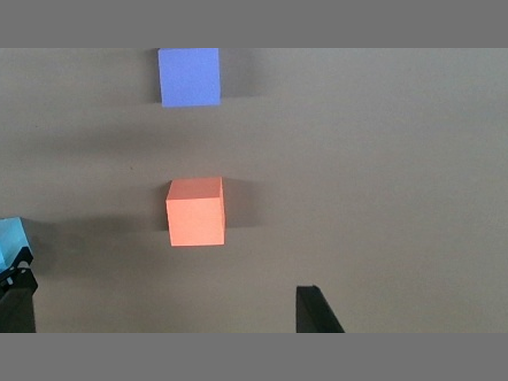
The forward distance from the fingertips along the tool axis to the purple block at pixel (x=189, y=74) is 304 millimeters.
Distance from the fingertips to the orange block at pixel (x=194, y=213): 345 millimeters.
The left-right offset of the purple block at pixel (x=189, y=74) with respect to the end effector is 8 millimeters to the right.
